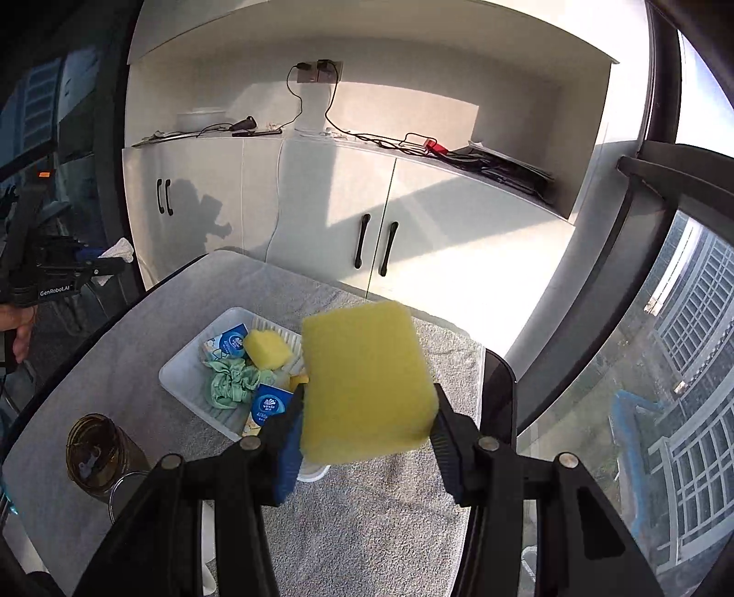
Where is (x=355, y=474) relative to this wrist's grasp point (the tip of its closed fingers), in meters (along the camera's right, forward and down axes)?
(-0.016, 0.184, 0.157)

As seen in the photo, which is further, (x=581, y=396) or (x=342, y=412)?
(x=581, y=396)

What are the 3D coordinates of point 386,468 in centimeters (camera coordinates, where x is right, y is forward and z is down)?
(2.4, 32.5, 19.1)

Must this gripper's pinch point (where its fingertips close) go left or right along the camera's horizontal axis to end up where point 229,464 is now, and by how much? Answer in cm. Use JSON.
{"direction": "left", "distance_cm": 4.1}

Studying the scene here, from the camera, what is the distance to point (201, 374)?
1.217 feet

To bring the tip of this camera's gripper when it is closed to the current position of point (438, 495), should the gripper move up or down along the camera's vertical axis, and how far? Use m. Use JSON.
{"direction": "down", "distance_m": 0.189}

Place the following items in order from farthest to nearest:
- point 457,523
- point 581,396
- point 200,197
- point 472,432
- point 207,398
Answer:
1. point 200,197
2. point 581,396
3. point 207,398
4. point 457,523
5. point 472,432

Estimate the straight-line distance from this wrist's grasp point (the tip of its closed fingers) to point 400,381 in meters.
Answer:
0.029

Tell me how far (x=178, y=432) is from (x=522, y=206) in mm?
684

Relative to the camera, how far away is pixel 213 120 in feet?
2.272

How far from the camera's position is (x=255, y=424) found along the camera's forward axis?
304mm

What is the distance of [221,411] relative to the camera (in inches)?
13.19

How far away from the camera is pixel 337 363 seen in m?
0.112

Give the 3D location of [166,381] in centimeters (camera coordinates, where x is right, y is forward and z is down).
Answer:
(-29.0, 32.2, 9.0)

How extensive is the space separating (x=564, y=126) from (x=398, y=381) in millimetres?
833

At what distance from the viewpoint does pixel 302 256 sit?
26.98 inches

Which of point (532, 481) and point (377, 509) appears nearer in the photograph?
point (532, 481)

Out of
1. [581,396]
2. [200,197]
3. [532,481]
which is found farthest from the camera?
[200,197]

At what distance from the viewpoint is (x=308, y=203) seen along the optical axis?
596 millimetres

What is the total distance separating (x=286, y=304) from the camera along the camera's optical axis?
1.756 feet

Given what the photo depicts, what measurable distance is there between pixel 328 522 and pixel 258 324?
326 mm

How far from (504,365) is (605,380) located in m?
0.299

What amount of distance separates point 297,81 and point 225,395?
106.8 cm

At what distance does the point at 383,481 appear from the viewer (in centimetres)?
30.9

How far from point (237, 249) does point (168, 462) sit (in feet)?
2.598

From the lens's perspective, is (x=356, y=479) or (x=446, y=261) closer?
(x=356, y=479)

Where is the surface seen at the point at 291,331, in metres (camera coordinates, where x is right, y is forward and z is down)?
(-0.123, 0.438, 0.020)
